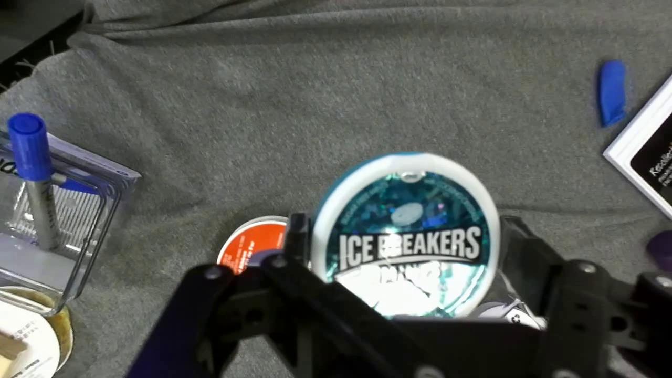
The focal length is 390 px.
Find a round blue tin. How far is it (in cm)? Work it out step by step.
Position in the image: (407, 212)
Endpoints: (313, 232), (498, 236)
Size in pixels = √((498 - 313)² + (236 - 232)²) = 185 px
Real size ≈ 7.7 cm
Depth = focal length × real size / size in pixels = 390 × 7.7 / 185 = 16.2 cm
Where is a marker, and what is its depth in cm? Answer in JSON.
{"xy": [37, 180], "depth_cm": 24.1}
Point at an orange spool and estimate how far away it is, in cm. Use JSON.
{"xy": [246, 245], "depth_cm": 35.6}
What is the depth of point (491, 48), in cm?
37.0
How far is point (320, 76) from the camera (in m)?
0.36
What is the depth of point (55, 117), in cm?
34.0
